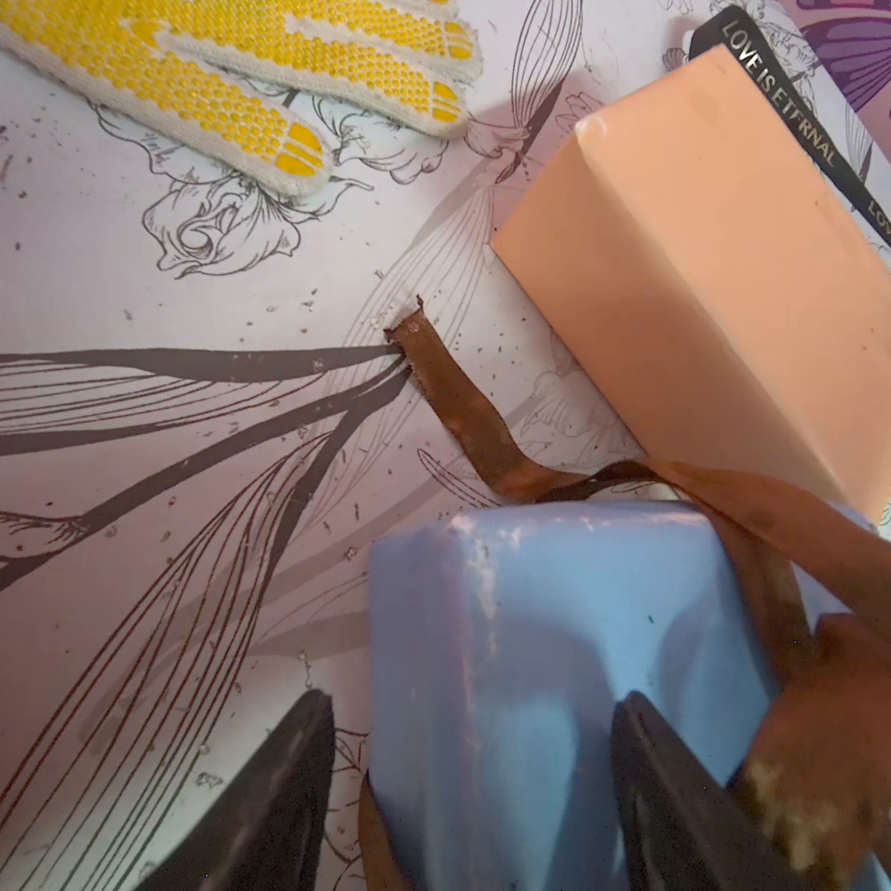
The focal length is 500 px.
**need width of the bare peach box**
I'd put it at 0.165 m.

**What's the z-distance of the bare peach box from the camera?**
Approximately 0.171 m.

